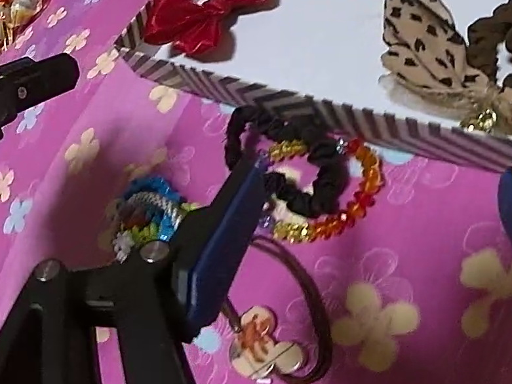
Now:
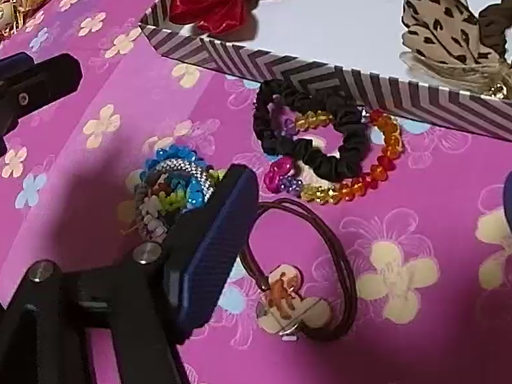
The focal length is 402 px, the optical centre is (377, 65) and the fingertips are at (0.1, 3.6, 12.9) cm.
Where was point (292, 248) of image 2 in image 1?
[265, 289]
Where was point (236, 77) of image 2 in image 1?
[213, 101]
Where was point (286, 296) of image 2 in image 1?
[259, 340]
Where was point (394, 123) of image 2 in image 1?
[373, 154]
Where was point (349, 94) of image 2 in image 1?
[325, 123]
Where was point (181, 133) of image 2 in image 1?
[158, 160]
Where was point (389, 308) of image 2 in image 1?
[365, 354]
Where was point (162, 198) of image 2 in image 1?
[135, 233]
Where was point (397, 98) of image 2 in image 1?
[375, 130]
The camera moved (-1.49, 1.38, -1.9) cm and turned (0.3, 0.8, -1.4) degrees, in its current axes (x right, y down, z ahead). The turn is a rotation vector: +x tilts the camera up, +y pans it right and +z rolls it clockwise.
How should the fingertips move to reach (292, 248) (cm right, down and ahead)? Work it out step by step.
Same point in image 1: (265, 289)
Lens distortion: too large to triangulate
Depth ~ 18.0 cm
Right of the camera ~ -4.1 cm
Down from the camera ~ 9.0 cm
From the fingertips = (right, down, depth) - fingertips = (-4.1, 9.0, 18.0) - (0.1, 3.6, 12.9) = (-4.2, 5.4, 5.1) cm
Between the fingers? no
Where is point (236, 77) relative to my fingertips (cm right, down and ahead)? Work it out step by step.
Same point in image 1: (213, 101)
Lens distortion: too large to triangulate
Depth ~ 26.4 cm
Right of the camera ~ -9.6 cm
Down from the camera ~ 0.8 cm
From the fingertips = (right, down, depth) - fingertips = (-9.6, 0.8, 26.4) - (0.1, 3.6, 12.9) = (-9.7, -2.8, 13.5) cm
Between the fingers? no
